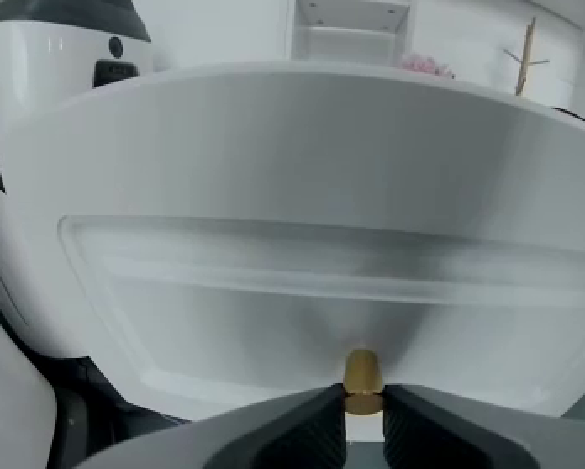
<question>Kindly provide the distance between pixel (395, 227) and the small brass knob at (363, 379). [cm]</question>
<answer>Roughly 7.0cm.</answer>
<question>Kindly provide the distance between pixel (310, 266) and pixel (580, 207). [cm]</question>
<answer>Roughly 12.9cm.</answer>
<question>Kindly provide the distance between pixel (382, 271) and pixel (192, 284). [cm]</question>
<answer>Roughly 8.6cm.</answer>
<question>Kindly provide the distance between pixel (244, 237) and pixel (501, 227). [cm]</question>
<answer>Roughly 10.8cm.</answer>
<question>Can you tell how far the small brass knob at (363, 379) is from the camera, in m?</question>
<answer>Depth: 0.100m.</answer>
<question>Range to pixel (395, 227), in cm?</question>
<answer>It's 9.2cm away.</answer>
